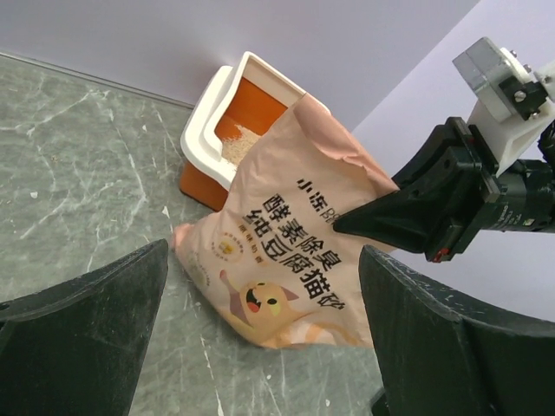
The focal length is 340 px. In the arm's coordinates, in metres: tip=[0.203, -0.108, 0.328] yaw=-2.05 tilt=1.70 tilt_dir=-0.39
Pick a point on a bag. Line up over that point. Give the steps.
Bag: at (269, 260)
Where the gripper would land: below the image
Offset right in the image ≈ 0.091 m
Offset up in the image ≈ 0.133 m
Image right, in the arm's axes = (cos(yaw), sin(yaw)) = (cos(-2.05), sin(-2.05)) = (-0.461, -0.887)
Image up, in the arm's axes = (-sin(yaw), cos(yaw)) = (0.887, -0.461)
Move = offset right × image right + offset up × image up = 0.091 × (-0.461, -0.887) + 0.133 × (0.887, -0.461) = (0.076, -0.142) m
Target = tip + move = (0.203, -0.108) + (0.076, -0.142) = (0.279, -0.250) m
Distance to move = √(0.076² + (-0.142)²) = 0.161 m
Lined up before moving (within 0.02 m)? 0.161 ≥ 0.02, so no
